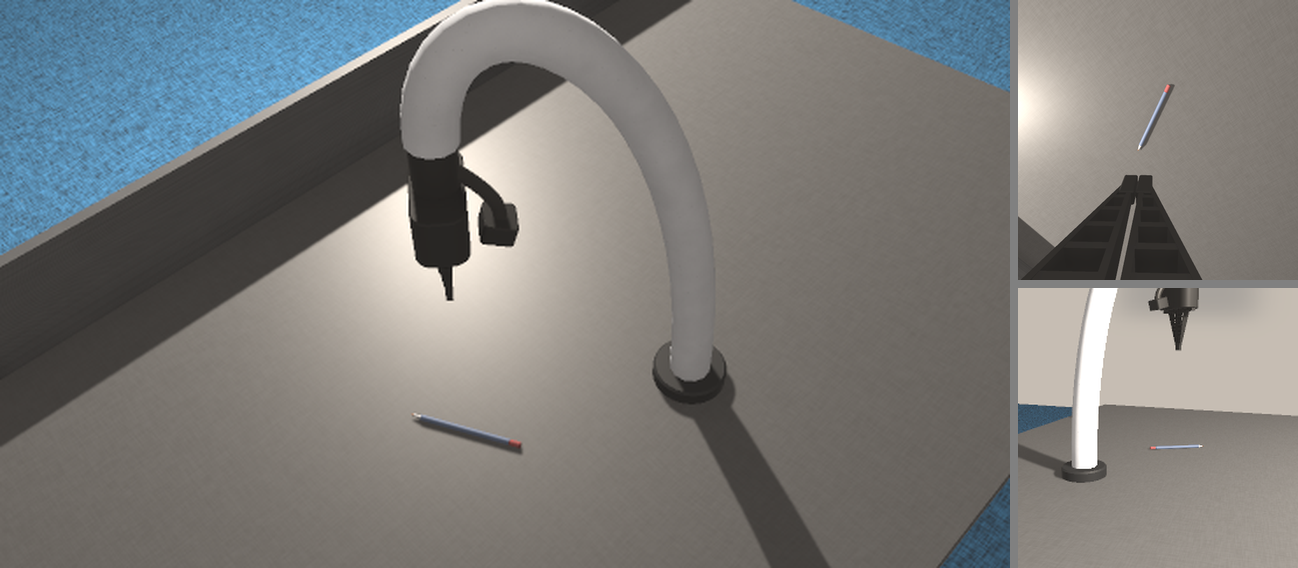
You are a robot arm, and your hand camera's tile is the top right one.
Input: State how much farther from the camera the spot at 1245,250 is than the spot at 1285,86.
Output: The camera's distance to the spot at 1245,250 is greater than its distance to the spot at 1285,86 by 114 mm.
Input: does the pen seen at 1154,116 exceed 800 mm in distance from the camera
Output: no
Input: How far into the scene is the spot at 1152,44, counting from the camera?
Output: The spot at 1152,44 sits 303 mm from the camera.
